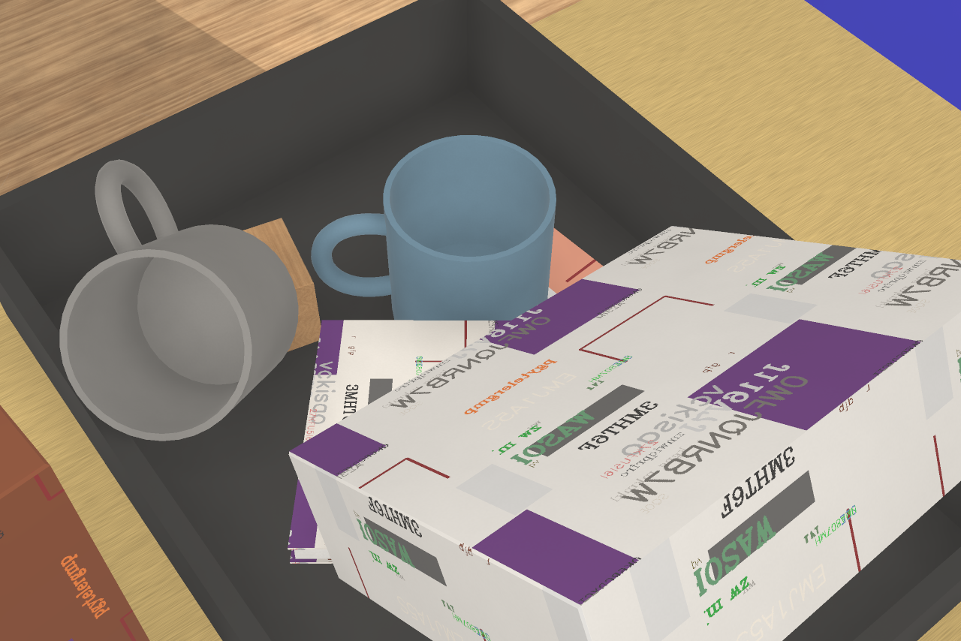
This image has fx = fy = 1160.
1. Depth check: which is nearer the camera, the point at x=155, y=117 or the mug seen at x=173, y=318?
mug seen at x=173, y=318
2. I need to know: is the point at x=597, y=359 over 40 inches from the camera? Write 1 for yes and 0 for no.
0
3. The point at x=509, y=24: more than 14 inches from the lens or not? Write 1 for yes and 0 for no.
1
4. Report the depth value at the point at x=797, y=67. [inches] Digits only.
28.4
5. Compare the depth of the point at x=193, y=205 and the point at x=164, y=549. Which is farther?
point at x=193, y=205
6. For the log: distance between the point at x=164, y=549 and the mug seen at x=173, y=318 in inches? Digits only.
4.1
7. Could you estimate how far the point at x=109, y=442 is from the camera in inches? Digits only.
18.4
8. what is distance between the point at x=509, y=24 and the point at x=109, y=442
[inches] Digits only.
12.2
